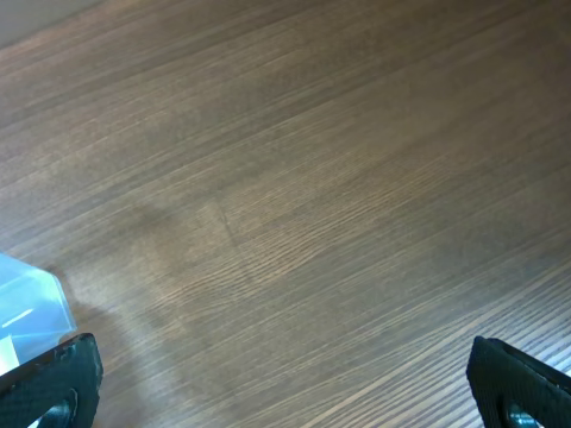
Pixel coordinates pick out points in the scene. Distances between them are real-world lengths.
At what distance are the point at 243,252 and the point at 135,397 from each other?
0.157 meters

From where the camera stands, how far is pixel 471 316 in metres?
0.341

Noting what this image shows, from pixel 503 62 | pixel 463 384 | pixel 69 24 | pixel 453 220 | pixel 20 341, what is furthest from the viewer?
pixel 69 24

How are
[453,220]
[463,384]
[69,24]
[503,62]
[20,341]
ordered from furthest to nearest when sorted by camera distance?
[69,24]
[503,62]
[453,220]
[463,384]
[20,341]

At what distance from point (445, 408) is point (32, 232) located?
1.379ft

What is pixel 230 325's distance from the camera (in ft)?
1.156

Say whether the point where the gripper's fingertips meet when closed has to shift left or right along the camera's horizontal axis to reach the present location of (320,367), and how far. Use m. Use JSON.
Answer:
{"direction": "right", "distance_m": 0.029}

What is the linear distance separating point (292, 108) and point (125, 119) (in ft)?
0.593

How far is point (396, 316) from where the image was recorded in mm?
345

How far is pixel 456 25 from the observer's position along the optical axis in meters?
0.429

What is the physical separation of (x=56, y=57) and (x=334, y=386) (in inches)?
18.37

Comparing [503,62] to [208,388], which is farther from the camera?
[503,62]

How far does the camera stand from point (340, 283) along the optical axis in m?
0.356

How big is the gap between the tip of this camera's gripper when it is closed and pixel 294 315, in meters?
0.263

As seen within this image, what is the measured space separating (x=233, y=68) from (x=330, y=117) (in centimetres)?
12.3

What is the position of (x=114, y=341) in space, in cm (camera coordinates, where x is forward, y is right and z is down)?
(35.4, -15.6, 11.7)

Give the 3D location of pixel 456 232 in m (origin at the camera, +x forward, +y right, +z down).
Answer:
(0.363, 0.163, 0.017)

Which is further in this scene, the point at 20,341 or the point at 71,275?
the point at 71,275

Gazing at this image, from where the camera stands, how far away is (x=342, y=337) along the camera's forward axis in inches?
13.50

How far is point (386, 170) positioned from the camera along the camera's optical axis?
38.5 cm

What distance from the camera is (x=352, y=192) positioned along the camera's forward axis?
0.381 metres

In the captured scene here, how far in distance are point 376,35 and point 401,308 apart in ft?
0.987

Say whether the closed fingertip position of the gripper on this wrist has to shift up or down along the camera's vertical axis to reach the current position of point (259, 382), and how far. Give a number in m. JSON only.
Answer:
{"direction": "down", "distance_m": 0.112}

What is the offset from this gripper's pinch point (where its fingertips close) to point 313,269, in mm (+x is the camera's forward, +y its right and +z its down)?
(267, 24, 17)

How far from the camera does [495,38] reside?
42.1cm

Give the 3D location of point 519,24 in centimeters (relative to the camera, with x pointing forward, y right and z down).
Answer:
(42.4, 26.4, -21.4)
